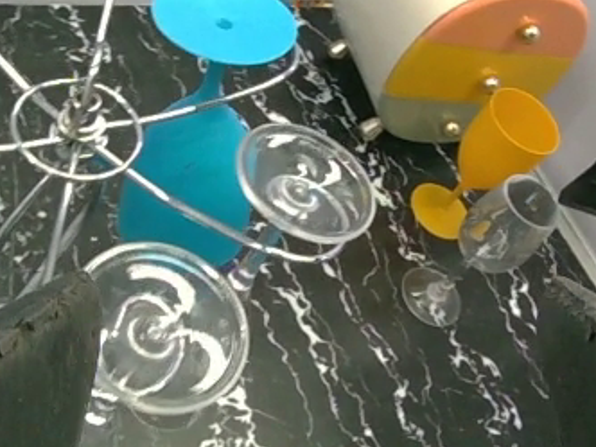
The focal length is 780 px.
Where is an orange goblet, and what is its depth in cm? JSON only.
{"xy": [508, 142], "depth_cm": 74.4}
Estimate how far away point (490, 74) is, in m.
0.832
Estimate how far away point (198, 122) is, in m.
0.441
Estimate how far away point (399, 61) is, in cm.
78.5
